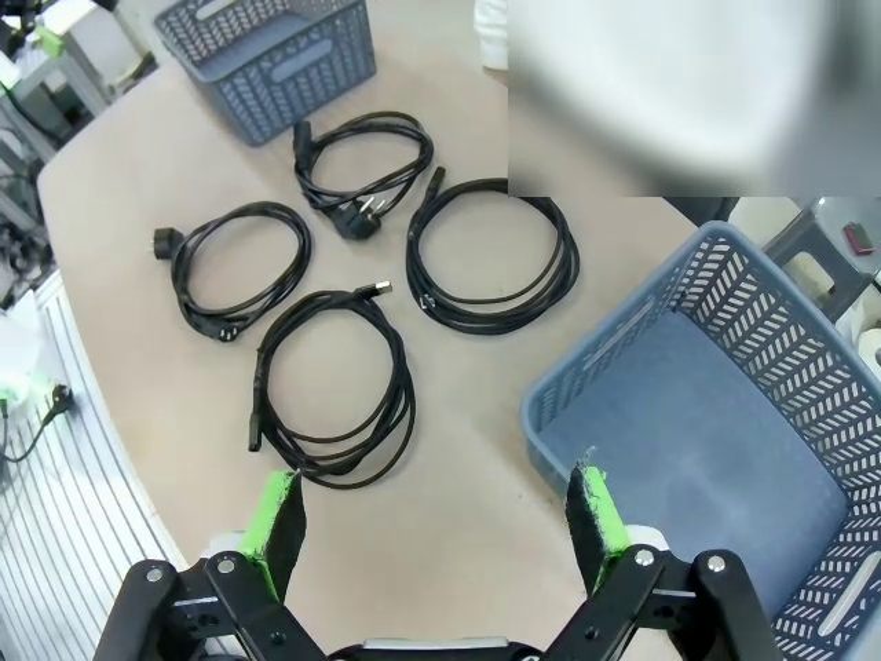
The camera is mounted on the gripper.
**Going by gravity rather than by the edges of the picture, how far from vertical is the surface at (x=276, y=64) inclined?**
About 3°.

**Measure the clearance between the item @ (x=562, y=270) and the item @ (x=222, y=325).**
About 100mm.

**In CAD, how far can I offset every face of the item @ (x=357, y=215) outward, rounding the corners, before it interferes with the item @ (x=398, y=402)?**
About 52mm.

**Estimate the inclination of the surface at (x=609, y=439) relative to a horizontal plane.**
About 1°.

